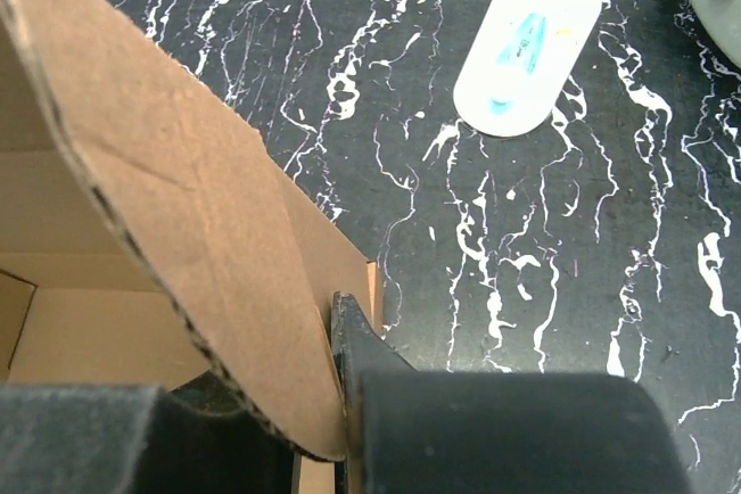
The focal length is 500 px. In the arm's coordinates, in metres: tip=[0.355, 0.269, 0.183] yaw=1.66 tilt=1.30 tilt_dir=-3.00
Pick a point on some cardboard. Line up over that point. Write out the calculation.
Cardboard: pixel (141, 202)
Going straight down, the gripper lands at: (319, 304)
Gap right in the image ≈ 0.002 m
Gap up in the image ≈ -0.018 m (as if seen from straight overhead; perspective puts the point's pixel above the landing spot)
Image right, in the arm's axes = (cos(yaw), sin(yaw)) = (cos(1.66), sin(1.66)) = (-0.089, 0.996)
Image up, in the arm's axes = (-sin(yaw), cos(yaw)) = (-0.996, -0.089)
Move = gap right × image right + gap up × image up = 0.002 × (-0.089, 0.996) + (-0.018) × (-0.996, -0.089) = (0.018, 0.004) m
New position = tip + move = (0.355, 0.269) + (0.018, 0.004) = (0.373, 0.273) m
Distance to move = √(0.018² + 0.004²) = 0.018 m
Already lined up (within 0.02 m)? 0.018 < 0.02, so yes
